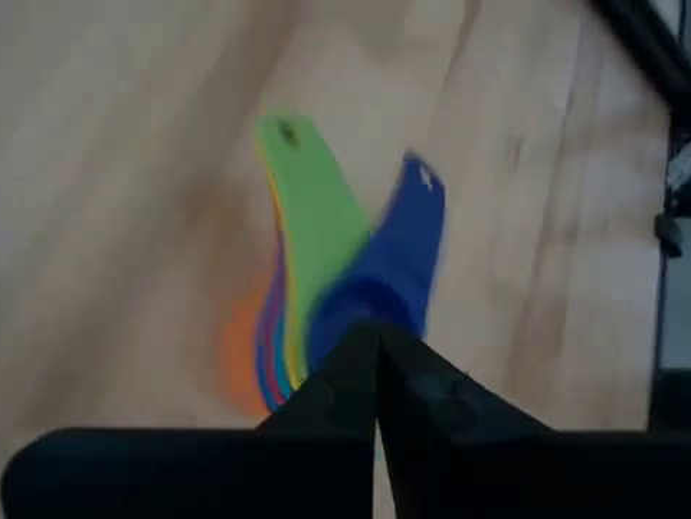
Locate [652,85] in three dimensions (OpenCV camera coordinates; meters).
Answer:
(0.364, -0.206, 0.554)

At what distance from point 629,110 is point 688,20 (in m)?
0.221

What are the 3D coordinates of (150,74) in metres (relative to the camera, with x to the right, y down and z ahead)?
(-0.092, -0.087, 0.217)

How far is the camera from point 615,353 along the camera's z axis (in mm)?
417

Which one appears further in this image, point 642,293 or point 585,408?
point 642,293

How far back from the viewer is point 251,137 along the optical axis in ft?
0.795

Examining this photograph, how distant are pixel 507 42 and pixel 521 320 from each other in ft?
0.759

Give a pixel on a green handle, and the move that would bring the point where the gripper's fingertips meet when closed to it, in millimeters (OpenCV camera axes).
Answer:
(315, 216), offset (-20, -37, 72)

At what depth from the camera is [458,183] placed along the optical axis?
330mm

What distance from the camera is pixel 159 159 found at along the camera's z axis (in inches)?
8.42

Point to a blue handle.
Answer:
(405, 237)

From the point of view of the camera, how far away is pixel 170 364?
0.668 ft

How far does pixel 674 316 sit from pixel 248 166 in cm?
48.7

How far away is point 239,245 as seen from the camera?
23.0 cm

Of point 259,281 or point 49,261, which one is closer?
point 49,261

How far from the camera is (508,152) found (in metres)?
0.371

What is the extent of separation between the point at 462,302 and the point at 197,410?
18.5 cm

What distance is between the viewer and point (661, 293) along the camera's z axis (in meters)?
0.487

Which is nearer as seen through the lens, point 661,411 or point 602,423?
point 602,423
